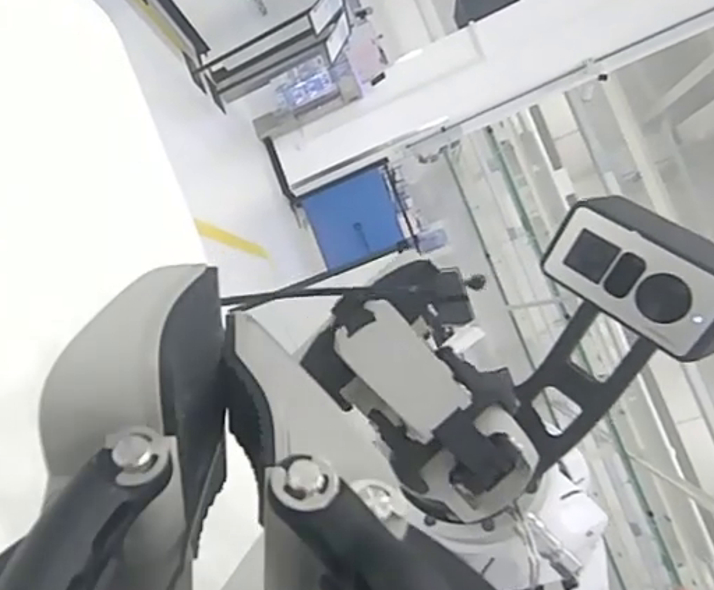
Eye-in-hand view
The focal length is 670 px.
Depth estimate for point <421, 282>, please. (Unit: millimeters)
207 mm
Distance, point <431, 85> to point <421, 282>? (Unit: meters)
4.335 m
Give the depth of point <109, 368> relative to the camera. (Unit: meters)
0.085 m
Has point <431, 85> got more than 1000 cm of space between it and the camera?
No
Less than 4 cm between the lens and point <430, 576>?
No
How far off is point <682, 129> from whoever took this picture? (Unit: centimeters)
482.0 cm
